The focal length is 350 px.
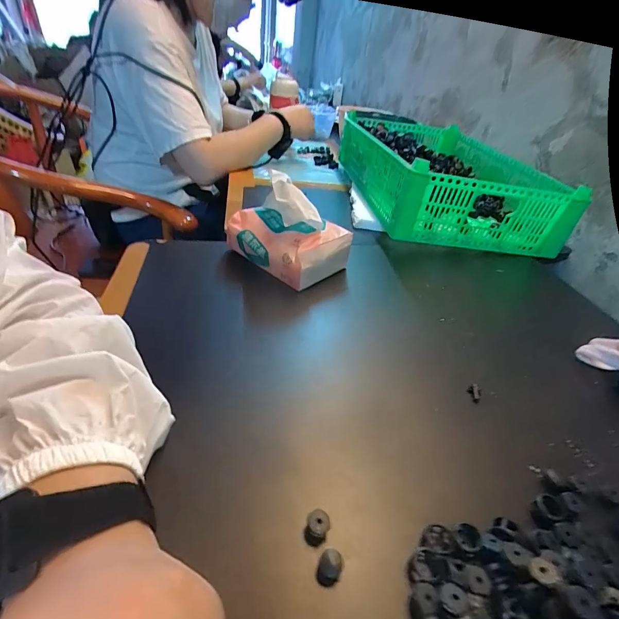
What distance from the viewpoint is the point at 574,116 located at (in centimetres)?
60.9

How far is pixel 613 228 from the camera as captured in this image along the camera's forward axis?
21.79 inches

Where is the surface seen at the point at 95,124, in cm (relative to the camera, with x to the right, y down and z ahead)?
(-48.4, -41.6, 79.9)

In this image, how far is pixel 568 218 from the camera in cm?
53.6

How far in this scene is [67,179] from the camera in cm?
67.0

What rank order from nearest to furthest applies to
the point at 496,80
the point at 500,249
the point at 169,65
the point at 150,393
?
the point at 150,393 < the point at 500,249 < the point at 169,65 < the point at 496,80

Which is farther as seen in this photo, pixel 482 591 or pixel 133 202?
pixel 133 202

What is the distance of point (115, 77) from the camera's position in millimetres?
679

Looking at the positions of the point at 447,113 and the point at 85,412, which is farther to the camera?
the point at 447,113

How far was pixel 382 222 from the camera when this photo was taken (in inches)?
22.69

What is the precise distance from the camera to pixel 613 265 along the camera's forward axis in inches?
21.94

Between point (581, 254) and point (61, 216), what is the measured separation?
4.010 ft

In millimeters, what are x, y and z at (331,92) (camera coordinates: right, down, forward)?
(121, -1194, 1954)

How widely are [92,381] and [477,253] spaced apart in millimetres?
533

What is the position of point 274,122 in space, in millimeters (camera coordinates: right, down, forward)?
(-79, -417, 791)

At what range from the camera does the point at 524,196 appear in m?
0.510

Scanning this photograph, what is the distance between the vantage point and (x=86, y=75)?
720 mm

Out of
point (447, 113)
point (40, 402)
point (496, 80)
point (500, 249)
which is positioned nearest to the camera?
point (40, 402)

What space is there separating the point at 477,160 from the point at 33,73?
247.1 cm

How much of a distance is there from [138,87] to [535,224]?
73.6 centimetres

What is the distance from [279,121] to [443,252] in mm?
503

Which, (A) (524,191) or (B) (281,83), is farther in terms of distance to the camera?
(B) (281,83)

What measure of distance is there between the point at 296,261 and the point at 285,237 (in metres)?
0.037
